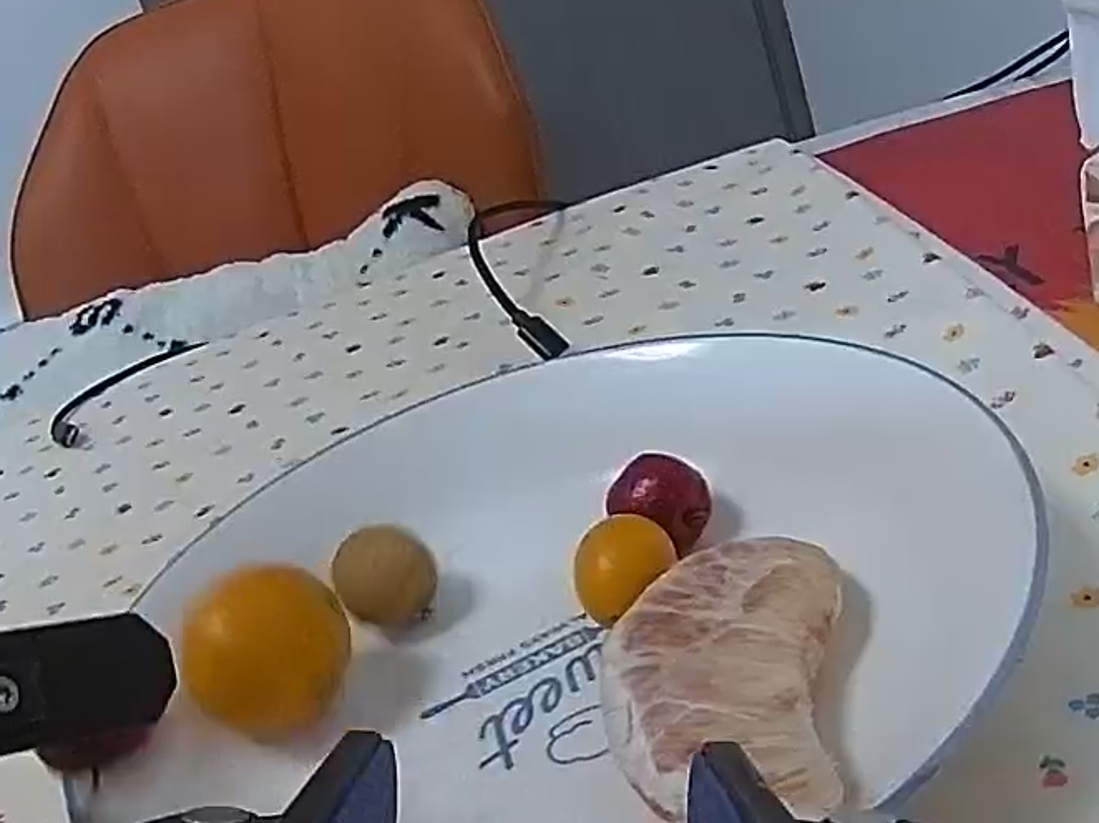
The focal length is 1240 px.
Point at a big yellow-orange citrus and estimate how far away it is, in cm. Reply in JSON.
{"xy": [266, 647], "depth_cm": 25.2}
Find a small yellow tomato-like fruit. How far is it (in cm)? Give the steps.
Pixel: (623, 566)
Endpoints: (577, 602), (654, 524)
Span in the image = sqrt((654 - 577)^2 + (602 - 524)^2) = 110 px
Real span: about 2.4 cm
Depth = focal length * real span / span in the image = 1240 * 2.4 / 110 = 27.1 cm
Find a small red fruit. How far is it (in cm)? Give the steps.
Pixel: (661, 495)
Endpoints: (620, 473), (708, 523)
Span in the image = sqrt((708 - 620)^2 + (523 - 473)^2) = 101 px
Real span: about 2.4 cm
Depth = focal length * real span / span in the image = 1240 * 2.4 / 101 = 29.5 cm
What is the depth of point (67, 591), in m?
0.40
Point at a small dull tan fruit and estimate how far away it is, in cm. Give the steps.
Pixel: (382, 574)
Endpoints: (331, 561), (438, 591)
Span in the image = sqrt((438 - 331)^2 + (591 - 561)^2) = 111 px
Real span: about 2.7 cm
Depth = focal length * real span / span in the image = 1240 * 2.7 / 111 = 30.2 cm
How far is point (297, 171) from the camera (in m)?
0.99
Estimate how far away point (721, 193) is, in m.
0.55
